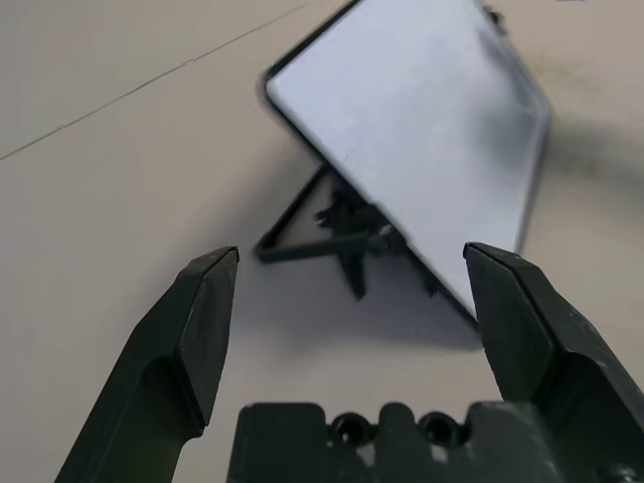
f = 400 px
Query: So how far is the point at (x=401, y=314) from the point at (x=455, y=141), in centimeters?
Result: ~12.7 centimeters
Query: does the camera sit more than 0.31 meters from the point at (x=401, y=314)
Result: No
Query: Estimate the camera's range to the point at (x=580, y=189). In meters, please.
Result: ~0.335 meters
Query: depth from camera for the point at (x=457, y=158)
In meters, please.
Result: ~0.274 meters
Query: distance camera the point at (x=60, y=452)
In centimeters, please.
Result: ~19.6 centimeters
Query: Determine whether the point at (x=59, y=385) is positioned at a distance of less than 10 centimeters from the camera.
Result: No
